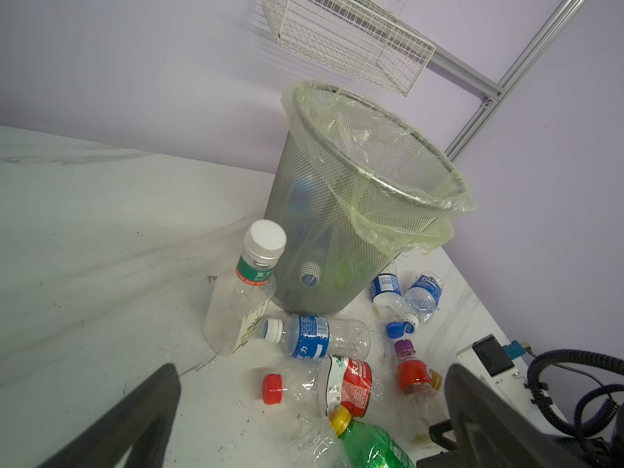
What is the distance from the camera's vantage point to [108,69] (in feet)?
1.548

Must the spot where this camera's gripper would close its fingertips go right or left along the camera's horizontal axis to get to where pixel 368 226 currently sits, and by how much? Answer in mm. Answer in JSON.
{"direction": "right", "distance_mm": 61}

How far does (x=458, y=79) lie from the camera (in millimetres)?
698

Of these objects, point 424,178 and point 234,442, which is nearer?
point 234,442

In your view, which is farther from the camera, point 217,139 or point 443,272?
point 443,272

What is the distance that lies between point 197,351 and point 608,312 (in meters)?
0.823

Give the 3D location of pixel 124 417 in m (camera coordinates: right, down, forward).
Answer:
(-0.049, 0.045, 0.069)

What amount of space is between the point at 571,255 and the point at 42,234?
1027mm

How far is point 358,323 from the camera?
17.96 inches

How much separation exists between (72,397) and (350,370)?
318mm

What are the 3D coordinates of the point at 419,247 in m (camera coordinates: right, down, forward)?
(0.130, 0.015, 0.317)

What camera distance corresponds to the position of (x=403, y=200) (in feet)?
0.863

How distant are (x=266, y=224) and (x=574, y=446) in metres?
0.344

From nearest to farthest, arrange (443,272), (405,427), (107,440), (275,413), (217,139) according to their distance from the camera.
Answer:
(107,440), (275,413), (405,427), (217,139), (443,272)

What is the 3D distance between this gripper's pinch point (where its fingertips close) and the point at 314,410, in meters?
0.327

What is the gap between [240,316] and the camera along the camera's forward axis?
308 millimetres

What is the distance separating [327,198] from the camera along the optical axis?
0.973ft

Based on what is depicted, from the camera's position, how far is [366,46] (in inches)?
22.28

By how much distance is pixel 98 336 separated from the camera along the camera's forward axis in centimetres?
32.4

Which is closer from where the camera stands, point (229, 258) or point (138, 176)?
point (229, 258)

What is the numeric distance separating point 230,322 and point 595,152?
0.839 m

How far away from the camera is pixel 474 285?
2.651 feet

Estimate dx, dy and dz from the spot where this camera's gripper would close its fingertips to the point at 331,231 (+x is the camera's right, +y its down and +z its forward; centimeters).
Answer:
(2.4, -5.2, 22.7)

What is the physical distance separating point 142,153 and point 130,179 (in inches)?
3.39

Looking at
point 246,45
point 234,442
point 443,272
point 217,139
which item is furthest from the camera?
point 443,272

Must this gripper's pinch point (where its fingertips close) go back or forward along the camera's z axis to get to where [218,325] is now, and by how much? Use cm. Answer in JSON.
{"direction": "forward", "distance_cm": 24.1}

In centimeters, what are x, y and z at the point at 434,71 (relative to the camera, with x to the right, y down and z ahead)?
(31.2, -38.7, 66.0)
